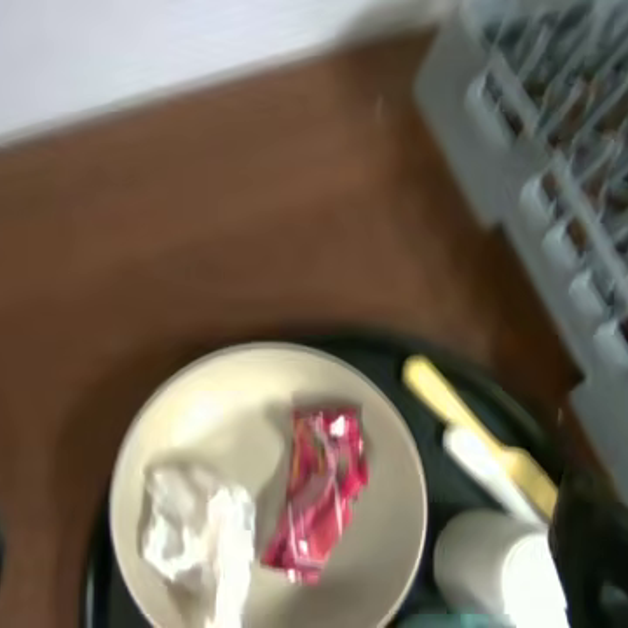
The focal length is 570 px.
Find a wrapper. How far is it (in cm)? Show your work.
Pixel: (327, 482)
Opposite edges: (301, 581), (339, 407)
Apparent size = √((339 - 301)² + (581 - 407)²) = 178 px
Physical size ≈ 11.8 cm
Distance = focal length × physical size / apparent size = 570 × 11.8 / 178 = 37.8 cm
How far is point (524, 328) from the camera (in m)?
0.473
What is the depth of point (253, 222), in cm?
48.3
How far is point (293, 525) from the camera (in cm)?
37.6
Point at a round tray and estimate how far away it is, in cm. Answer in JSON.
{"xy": [374, 349], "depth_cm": 44.5}
